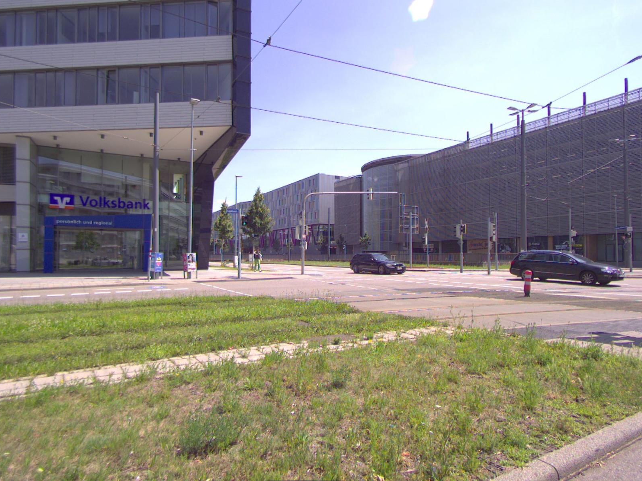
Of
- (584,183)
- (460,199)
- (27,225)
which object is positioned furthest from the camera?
(460,199)

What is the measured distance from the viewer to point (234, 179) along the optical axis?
38.1 meters

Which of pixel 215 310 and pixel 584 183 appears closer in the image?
pixel 215 310

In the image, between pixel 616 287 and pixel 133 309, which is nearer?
pixel 133 309

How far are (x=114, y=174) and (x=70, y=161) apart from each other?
291 cm

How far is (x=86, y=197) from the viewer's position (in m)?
27.5

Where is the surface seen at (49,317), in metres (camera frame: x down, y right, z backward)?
(1.52, -5.57, -7.88)

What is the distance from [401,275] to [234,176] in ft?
73.3

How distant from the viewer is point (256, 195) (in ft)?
112

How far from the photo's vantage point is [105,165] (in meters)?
28.4

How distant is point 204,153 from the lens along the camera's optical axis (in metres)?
29.8

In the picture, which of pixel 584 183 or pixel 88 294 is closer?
pixel 88 294

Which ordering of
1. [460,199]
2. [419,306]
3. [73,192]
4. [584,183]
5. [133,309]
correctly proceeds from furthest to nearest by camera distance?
1. [460,199]
2. [584,183]
3. [73,192]
4. [419,306]
5. [133,309]

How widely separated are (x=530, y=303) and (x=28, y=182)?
28.5m

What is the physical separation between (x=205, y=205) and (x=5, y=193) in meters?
12.9

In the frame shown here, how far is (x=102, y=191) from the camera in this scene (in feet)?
91.9

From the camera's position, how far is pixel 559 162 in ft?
217

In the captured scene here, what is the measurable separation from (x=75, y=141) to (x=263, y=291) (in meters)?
20.1

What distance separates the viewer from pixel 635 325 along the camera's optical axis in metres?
7.74

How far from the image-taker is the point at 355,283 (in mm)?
17113

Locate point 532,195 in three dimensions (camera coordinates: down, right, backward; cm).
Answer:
(-725, 3565, -6843)

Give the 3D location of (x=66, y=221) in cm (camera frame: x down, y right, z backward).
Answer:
(-120, -1640, -2479)

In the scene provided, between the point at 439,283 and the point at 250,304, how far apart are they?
10.5 metres
